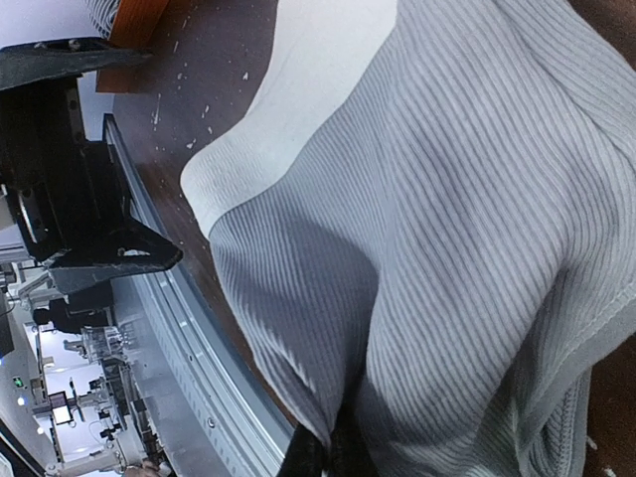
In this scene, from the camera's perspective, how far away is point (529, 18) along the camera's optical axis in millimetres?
62

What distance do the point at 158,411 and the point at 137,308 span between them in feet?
0.674

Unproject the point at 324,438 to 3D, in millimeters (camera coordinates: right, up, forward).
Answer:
(1, -49, 72)

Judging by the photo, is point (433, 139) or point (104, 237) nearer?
point (433, 139)

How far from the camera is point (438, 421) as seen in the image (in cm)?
7.5

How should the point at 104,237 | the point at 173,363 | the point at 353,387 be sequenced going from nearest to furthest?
the point at 353,387, the point at 104,237, the point at 173,363

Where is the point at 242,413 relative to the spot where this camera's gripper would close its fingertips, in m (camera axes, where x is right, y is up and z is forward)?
(-0.059, -0.074, 0.125)

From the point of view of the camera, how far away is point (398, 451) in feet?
0.270

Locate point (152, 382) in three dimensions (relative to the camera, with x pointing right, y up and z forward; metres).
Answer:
(-0.271, -0.233, 0.459)

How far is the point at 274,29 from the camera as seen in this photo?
0.463 feet

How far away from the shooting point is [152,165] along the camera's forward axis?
30.8 cm

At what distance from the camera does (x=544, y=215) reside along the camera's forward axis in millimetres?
65

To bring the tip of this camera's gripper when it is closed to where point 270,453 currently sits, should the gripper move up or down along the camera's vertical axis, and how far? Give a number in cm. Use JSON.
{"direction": "down", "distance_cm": 9.4}

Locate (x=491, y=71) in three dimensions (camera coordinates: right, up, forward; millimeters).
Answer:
(42, 41, 69)

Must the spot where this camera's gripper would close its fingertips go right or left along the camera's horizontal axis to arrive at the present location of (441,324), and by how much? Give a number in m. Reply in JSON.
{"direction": "right", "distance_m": 0.027}

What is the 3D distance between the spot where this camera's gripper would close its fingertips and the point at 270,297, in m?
0.041

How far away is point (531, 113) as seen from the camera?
0.066 meters

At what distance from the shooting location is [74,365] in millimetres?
2720

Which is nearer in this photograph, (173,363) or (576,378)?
(576,378)

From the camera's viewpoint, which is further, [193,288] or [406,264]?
[193,288]

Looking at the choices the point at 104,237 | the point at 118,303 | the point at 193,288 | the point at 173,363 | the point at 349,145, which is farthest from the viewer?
the point at 118,303

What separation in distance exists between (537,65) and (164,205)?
294 mm

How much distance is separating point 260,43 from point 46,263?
0.551ft

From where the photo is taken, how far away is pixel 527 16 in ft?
0.204

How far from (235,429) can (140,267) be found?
164 mm

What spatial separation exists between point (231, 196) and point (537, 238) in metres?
0.114

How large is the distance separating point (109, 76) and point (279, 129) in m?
0.388
